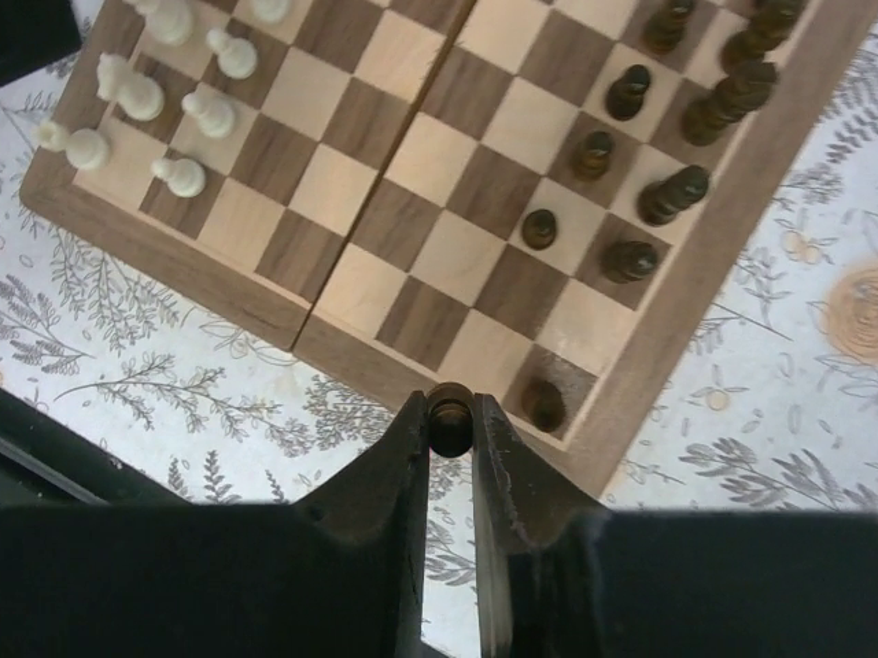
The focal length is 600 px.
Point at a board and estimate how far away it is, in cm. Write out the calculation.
Pixel: (478, 311)
Opposite edges: (431, 89), (732, 260)
Size in pixels = sqrt((732 - 431)^2 + (260 - 89)^2) = 346 px
Actual size ≈ 14.1 cm
Distance from the camera = focal length * actual size / size in pixels = 600 * 14.1 / 346 = 24.5 cm
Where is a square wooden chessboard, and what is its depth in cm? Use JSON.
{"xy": [420, 103], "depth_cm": 24.7}
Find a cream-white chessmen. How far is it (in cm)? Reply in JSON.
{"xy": [81, 144], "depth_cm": 24.5}
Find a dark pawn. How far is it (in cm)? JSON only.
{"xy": [627, 89], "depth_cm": 21.5}
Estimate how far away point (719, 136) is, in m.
0.229
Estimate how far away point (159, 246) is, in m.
0.255
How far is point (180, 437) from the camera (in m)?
0.285
